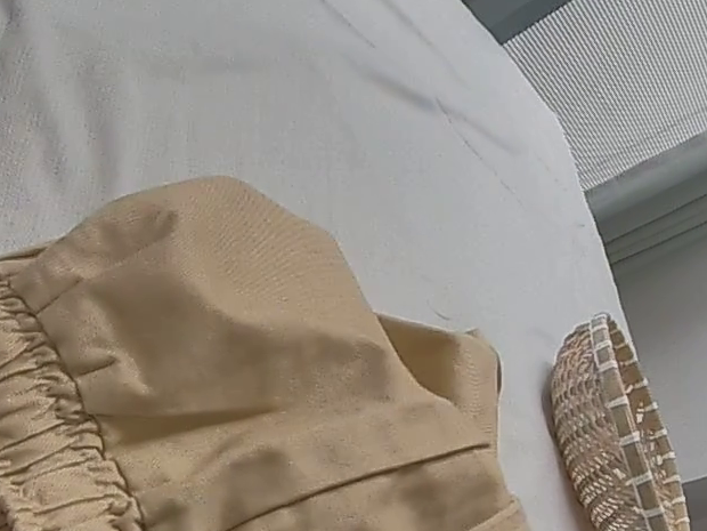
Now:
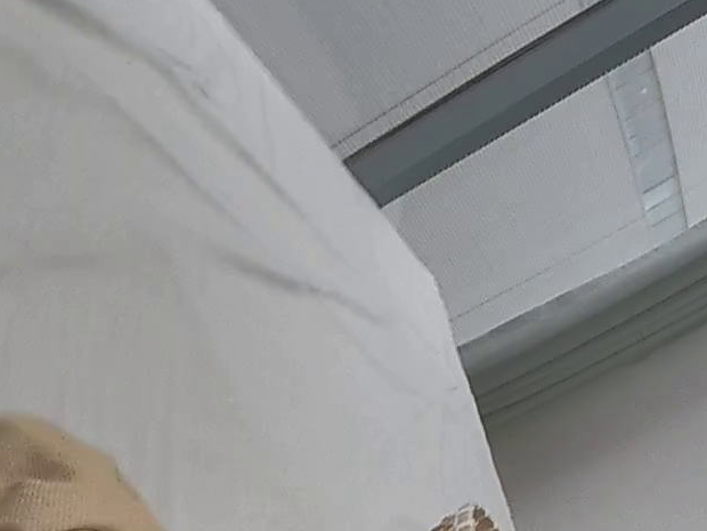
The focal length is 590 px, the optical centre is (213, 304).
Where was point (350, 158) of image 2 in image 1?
out of view
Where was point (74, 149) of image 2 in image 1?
out of view
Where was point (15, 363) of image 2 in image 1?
[201, 144]
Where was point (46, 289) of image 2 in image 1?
[216, 87]
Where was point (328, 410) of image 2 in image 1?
[466, 219]
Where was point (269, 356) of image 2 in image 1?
[410, 164]
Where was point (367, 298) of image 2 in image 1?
[494, 127]
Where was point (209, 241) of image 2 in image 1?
[347, 58]
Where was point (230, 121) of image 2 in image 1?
out of view
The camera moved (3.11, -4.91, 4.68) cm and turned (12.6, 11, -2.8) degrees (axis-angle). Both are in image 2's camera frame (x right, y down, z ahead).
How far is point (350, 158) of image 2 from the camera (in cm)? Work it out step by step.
In image 1: out of view, so can't triangulate
Depth by eye ≈ 151.4 cm
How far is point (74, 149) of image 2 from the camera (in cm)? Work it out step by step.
In image 1: out of view, so can't triangulate
Depth by eye ≈ 42.1 cm
